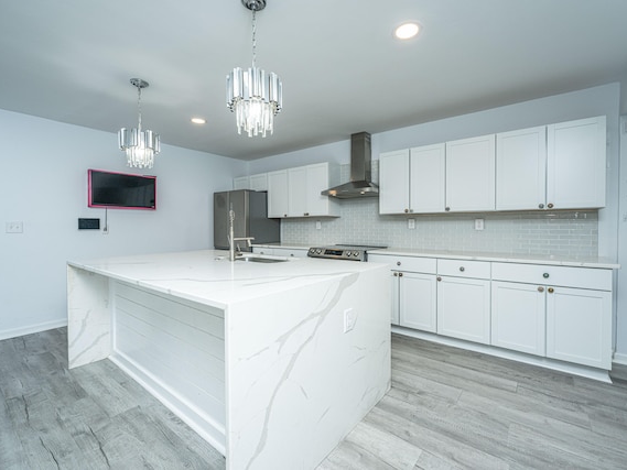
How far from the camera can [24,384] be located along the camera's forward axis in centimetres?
230

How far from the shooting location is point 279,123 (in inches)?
142

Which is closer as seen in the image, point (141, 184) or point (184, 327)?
point (184, 327)

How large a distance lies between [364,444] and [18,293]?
3.90 m

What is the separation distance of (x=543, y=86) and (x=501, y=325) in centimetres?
211

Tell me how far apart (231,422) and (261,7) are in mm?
2018

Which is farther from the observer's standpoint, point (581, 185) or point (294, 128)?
point (294, 128)

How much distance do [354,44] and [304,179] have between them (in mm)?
2418

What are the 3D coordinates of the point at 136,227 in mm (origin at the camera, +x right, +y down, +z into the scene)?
(-2406, -103, 4232)

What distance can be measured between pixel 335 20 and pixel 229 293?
1686 millimetres

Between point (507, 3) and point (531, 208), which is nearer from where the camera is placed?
point (507, 3)

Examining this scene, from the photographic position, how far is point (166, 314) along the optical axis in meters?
2.08

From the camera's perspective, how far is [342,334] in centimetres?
165

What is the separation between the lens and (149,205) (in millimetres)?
4291

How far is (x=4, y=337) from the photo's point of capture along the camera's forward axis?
3282mm

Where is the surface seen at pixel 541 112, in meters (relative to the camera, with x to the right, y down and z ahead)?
(2.18, -1.17, 2.86)

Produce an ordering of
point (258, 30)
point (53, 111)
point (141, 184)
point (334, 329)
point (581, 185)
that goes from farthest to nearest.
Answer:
point (141, 184) > point (53, 111) > point (581, 185) > point (258, 30) > point (334, 329)

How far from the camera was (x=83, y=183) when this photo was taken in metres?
3.79

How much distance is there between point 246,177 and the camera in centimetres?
519

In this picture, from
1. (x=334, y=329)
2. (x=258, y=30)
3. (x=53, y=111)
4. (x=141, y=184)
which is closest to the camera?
(x=334, y=329)

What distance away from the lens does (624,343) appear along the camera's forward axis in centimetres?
251

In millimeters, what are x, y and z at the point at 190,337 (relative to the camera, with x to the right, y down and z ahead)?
(-750, 627, 1889)

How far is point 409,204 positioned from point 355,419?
7.57ft
